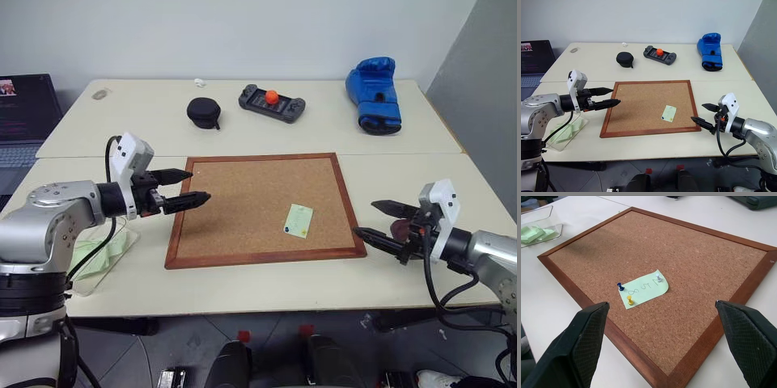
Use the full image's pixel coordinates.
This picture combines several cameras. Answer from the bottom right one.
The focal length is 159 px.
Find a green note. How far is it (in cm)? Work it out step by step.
Location: (645, 288)
Endpoints: (621, 298), (665, 279)
Apparent size = √((665 − 621)² + (298 − 279)²) = 48 px
True size ≈ 7.5 cm
Depth = focal length × true size / apparent size = 159 × 7.5 / 48 = 24.8 cm
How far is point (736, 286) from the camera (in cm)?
22.6
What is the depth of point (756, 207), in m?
0.374
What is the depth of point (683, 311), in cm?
21.2
